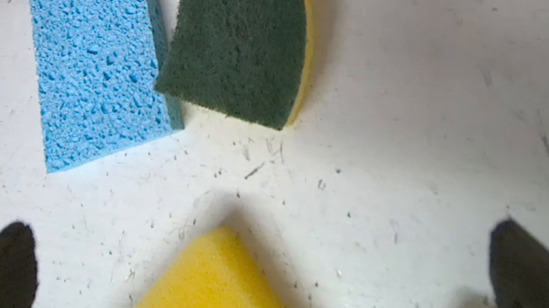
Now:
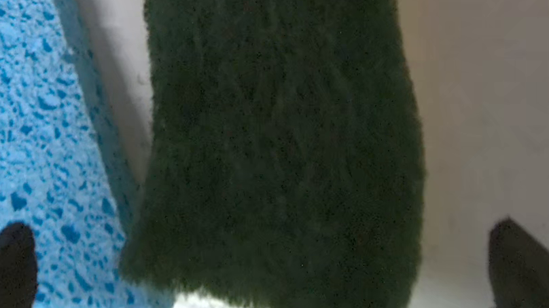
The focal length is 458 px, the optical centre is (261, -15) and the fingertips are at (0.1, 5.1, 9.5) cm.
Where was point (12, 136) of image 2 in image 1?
[110, 28]
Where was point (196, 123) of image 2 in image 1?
[198, 15]
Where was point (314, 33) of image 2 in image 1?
out of view
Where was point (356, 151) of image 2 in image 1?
[273, 29]
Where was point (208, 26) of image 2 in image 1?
out of view
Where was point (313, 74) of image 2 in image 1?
out of view
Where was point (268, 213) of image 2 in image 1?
[227, 60]
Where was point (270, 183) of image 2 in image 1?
[230, 45]
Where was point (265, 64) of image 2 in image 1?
out of view
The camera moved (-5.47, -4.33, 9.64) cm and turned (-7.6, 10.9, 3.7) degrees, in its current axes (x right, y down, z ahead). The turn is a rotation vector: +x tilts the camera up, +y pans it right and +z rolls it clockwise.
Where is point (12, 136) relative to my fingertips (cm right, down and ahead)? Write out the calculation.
Same point in image 1: (110, 28)
Lens distortion: small
Corrected for the turn = (110, 28) rotated by (7.6, -10.9, -3.7) degrees = (8, -19)
Shift in y = -19 - 136 = -155 px
Pixels from centre = -19 - (-15) = -4 px
Depth = (focal length · move down - pixels from centre · move ahead) / shift = (458 · (-4.33) - (-4) · 9.64) / (-155) = (-1983.14 - (-38.56)) / (-155) = -1944.58 / (-155) = 12.5 cm
Right of the camera ≈ -6.8 cm
Down from the camera ≈ 3.9 cm
From the fingertips = (right, down, depth) - fingertips = (-6.8, 3.9, 12.5) - (0.1, 5.1, 9.5) = (-6.9, -1.2, 3.0) cm
Between the fingers? no
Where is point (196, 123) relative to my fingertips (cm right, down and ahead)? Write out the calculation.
Same point in image 1: (198, 15)
Lens distortion: small
Corrected for the turn = (198, 15) rotated by (7.6, -10.9, -3.7) degrees = (106, -39)
Shift in y = -39 - 123 = -162 px
Pixels from centre = -39 - (-15) = -24 px
Depth = (focal length · move down - pixels from centre · move ahead) / shift = (458 · (-4.33) - (-24) · 9.64) / (-162) = (-1983.14 - (-231.36)) / (-162) = -1751.78 / (-162) = 10.8 cm
Right of the camera ≈ -1.5 cm
Down from the camera ≈ 3.0 cm
From the fingertips = (right, down, depth) - fingertips = (-1.5, 3.0, 10.8) - (0.1, 5.1, 9.5) = (-1.6, -2.1, 1.3) cm
Between the fingers? no
